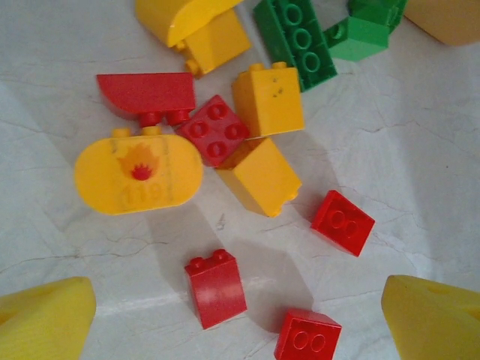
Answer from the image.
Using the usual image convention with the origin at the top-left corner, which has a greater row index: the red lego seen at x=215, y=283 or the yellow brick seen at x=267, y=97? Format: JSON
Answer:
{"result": "the red lego"}
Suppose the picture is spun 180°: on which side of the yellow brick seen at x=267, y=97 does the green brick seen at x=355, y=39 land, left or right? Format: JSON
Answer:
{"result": "left"}
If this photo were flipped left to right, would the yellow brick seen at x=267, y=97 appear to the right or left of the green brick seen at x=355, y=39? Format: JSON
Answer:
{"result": "right"}
